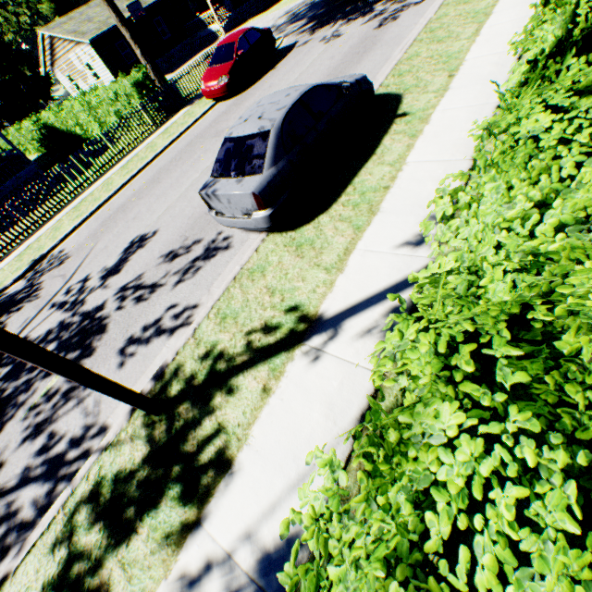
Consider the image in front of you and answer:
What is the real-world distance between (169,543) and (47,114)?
29411 mm

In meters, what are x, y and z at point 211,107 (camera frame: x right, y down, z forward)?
(-3.96, -8.80, 13.84)

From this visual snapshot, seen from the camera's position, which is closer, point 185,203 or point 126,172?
point 185,203

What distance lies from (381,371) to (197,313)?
455 centimetres

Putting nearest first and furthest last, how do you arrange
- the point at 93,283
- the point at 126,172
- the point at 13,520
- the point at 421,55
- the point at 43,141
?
the point at 13,520, the point at 93,283, the point at 421,55, the point at 126,172, the point at 43,141

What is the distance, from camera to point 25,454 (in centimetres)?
484

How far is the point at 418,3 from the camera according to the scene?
11.6 m

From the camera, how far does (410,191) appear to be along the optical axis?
4992 millimetres

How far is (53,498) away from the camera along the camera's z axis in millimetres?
4129

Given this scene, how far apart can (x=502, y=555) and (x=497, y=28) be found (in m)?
10.9

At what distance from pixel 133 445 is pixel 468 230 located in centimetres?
461

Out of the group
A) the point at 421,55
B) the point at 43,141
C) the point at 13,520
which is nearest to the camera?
the point at 13,520

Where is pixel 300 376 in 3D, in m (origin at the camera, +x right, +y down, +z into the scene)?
(0.05, 1.00, 3.70)

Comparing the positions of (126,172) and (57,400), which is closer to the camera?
(57,400)

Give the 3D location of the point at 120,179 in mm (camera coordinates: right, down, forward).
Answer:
(-7143, -4731, 12062)

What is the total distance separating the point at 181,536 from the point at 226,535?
0.53 m

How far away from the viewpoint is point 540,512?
0.94 metres

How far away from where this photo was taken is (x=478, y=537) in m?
1.00

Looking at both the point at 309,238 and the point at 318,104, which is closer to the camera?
the point at 309,238

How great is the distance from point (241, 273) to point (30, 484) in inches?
177

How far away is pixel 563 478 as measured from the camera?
1010mm

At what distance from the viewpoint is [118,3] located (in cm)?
2762

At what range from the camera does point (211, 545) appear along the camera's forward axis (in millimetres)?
2945
